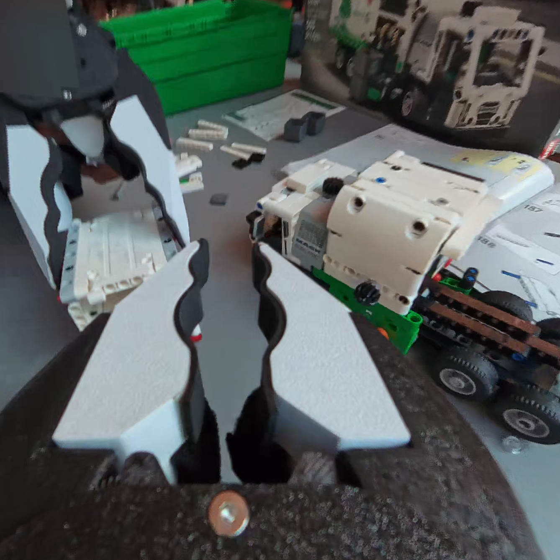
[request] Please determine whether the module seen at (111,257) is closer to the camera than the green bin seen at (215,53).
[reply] Yep
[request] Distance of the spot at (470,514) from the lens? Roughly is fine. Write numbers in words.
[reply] Fifty-eight millimetres
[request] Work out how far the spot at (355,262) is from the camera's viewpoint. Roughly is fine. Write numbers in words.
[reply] One hundred ninety-eight millimetres
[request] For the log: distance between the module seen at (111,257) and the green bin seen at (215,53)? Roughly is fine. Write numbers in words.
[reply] Four hundred twenty-three millimetres
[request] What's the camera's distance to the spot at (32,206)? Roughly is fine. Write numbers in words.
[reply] One hundred eighty-seven millimetres
